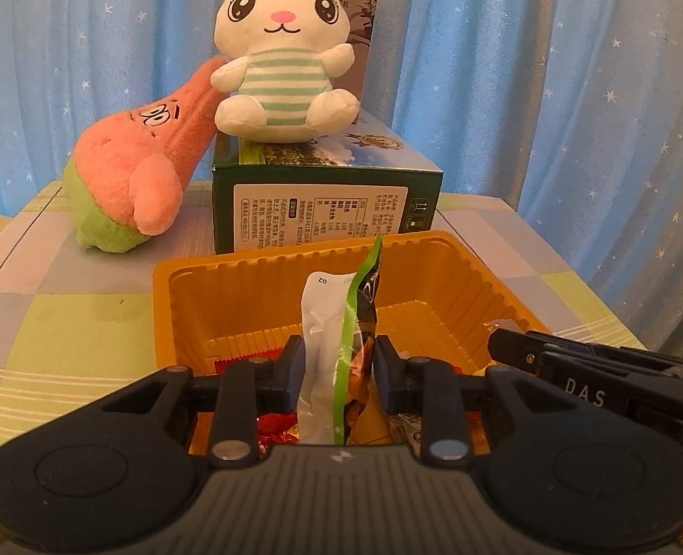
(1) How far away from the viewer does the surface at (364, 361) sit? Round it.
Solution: 5 inches
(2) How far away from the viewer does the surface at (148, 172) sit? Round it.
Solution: 12 inches
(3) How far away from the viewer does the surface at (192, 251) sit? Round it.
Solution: 15 inches
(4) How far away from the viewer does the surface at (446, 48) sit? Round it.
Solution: 22 inches
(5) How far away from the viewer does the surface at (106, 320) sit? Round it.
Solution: 11 inches
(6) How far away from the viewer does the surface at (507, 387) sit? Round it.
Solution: 3 inches
